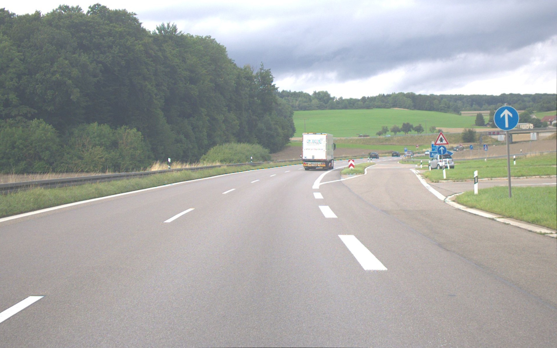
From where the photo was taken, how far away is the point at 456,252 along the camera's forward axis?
15942mm

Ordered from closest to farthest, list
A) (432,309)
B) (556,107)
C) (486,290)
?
1. (432,309)
2. (486,290)
3. (556,107)

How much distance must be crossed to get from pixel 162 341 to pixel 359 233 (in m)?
11.9

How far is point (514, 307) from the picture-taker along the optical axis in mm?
10058

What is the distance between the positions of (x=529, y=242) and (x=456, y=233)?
2.24m

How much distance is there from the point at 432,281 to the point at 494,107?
19.0 meters

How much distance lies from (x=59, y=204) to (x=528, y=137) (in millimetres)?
14000

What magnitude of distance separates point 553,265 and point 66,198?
1905cm

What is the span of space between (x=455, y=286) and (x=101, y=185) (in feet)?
84.3

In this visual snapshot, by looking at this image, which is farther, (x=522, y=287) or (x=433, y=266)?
(x=433, y=266)

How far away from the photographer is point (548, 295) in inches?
430

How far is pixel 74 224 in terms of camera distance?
2138 centimetres

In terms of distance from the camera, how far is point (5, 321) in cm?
900

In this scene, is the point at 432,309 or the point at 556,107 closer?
the point at 432,309

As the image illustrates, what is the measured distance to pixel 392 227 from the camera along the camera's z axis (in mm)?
21541

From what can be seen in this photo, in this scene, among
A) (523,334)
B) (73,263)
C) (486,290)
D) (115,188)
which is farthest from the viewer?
(115,188)

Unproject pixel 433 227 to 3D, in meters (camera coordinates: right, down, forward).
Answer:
(3.39, 1.22, 21.43)

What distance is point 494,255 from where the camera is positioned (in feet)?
50.2

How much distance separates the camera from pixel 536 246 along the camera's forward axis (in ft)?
55.0

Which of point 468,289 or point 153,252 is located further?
point 153,252

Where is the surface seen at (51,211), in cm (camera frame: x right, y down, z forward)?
(-589, 107, 2600)

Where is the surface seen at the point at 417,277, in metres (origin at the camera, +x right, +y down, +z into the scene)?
(1.80, 1.35, 12.63)

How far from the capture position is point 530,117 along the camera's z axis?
29426 mm
